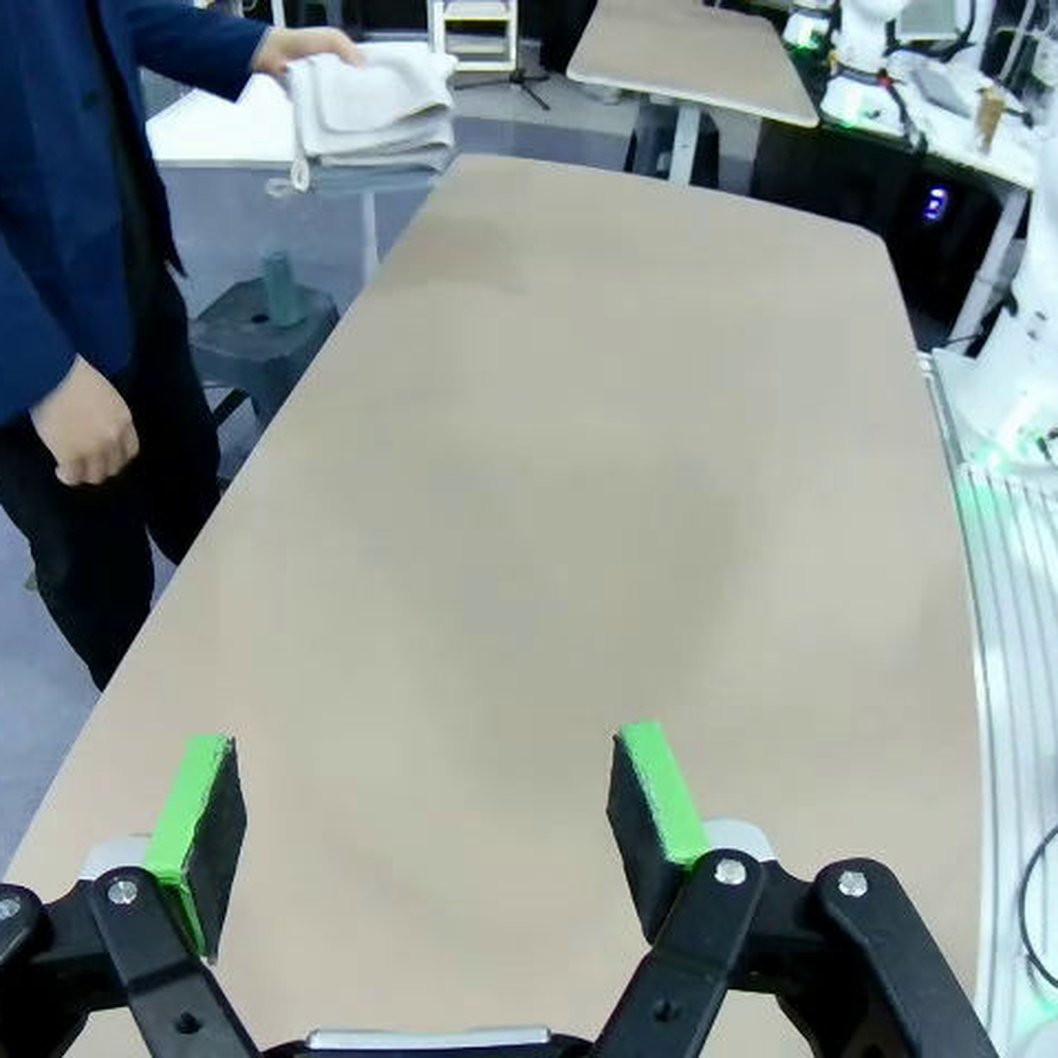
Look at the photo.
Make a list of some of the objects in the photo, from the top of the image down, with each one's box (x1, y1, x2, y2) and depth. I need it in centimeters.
brown cup: [976, 88, 1005, 152]; 135.4 cm
green cylindrical object: [262, 251, 304, 328]; 153.5 cm
dark gray stool: [190, 280, 339, 428]; 151.8 cm

